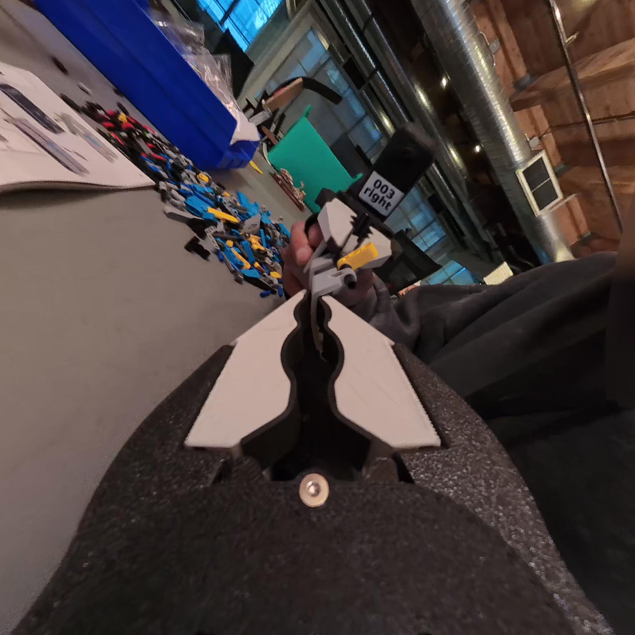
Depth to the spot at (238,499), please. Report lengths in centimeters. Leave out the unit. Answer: 5
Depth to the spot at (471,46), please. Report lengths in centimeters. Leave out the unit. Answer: 265
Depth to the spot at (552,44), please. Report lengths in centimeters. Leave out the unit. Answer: 273
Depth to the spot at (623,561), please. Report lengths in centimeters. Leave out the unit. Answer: 17
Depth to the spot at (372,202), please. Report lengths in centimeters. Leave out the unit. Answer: 28
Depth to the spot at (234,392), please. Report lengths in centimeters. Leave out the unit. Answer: 8
